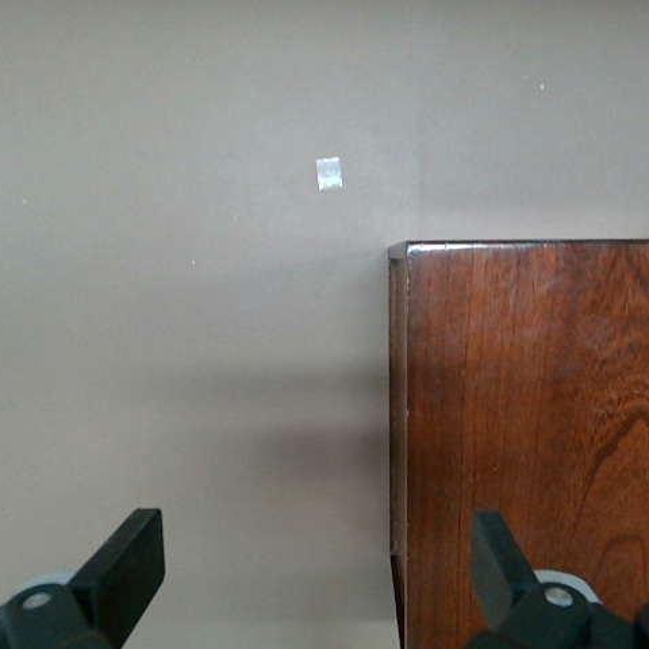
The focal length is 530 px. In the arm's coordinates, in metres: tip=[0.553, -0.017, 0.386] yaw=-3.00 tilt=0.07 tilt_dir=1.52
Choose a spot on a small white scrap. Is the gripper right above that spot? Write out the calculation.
Small white scrap: pixel (327, 165)
Going straight down, the gripper lands at: (347, 332)
Offset right in the image ≈ -0.016 m
Offset up in the image ≈ 0.171 m
Image right, in the arm's axes = (cos(yaw), sin(yaw)) = (cos(-3.00), sin(-3.00)) = (-0.990, -0.141)
Image up, in the arm's axes = (-sin(yaw), cos(yaw)) = (0.141, -0.990)
Move = offset right · image right + offset up · image up = -0.016 · (-0.990, -0.141) + 0.171 · (0.141, -0.990) = (0.040, -0.167) m
New position = tip + move = (0.553, -0.017) + (0.040, -0.167) = (0.593, -0.184) m
Distance to move = √(0.040² + (-0.167)²) = 0.172 m
Lined up (within 0.02 m)? 0.172 ≥ 0.02, so no
